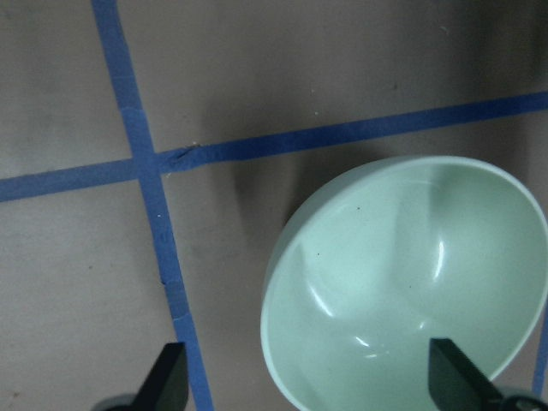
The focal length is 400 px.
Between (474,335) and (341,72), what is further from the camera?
(474,335)

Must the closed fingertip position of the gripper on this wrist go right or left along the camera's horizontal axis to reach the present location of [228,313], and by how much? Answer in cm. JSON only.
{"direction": "left", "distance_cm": 3.8}

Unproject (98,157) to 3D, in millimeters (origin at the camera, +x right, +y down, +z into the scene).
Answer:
(-79, -21, 177)

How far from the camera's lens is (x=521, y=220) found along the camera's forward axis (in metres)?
0.18

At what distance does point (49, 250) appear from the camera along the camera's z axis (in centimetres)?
18.7

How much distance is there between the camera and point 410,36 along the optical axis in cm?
18.7

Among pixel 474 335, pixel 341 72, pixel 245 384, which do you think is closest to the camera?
pixel 341 72

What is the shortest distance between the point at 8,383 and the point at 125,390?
59 mm

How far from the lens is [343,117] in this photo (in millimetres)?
194

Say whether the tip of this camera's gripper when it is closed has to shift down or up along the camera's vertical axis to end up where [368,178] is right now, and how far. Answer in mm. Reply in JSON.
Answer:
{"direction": "up", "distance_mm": 68}

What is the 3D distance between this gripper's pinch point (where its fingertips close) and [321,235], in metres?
0.07

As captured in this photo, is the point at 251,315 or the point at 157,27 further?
the point at 251,315

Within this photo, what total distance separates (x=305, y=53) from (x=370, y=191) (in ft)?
0.24

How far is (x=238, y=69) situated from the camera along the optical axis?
0.18 meters

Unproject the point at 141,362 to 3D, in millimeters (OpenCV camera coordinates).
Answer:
(-74, 86, 218)

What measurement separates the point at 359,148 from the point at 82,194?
0.438ft

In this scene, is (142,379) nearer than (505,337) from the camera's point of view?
No

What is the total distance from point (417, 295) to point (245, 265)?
10.1 centimetres

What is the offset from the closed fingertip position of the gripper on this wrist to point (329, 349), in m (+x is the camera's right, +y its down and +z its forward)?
(0.017, 0.019, 0.052)

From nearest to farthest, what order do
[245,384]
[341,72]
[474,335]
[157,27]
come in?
[157,27] → [341,72] → [474,335] → [245,384]

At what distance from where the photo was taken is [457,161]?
0.497 ft

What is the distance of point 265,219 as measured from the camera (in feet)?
0.67

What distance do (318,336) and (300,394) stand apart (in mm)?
39

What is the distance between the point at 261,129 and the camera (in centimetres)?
18.8

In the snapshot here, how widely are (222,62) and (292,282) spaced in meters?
0.11

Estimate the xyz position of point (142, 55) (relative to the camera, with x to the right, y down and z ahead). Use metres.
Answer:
(-0.056, -0.063, 0.167)

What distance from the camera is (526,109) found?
212 millimetres
